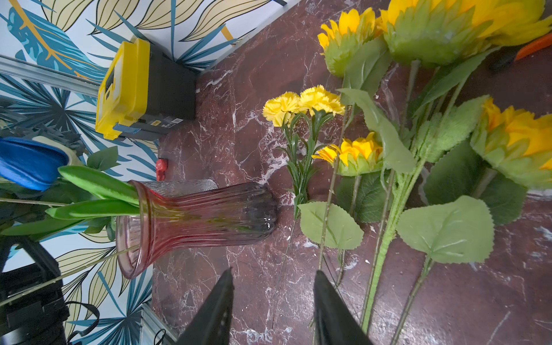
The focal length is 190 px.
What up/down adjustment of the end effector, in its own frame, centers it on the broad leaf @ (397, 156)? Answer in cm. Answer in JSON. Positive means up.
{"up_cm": 1.5}
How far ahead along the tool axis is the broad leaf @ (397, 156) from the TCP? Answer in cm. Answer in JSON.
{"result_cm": 11.1}
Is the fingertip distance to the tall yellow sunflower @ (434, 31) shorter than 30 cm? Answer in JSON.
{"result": true}
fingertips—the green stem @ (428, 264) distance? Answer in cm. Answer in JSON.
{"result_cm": 20.4}
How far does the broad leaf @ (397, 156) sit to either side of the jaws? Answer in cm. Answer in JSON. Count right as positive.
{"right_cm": 12.1}
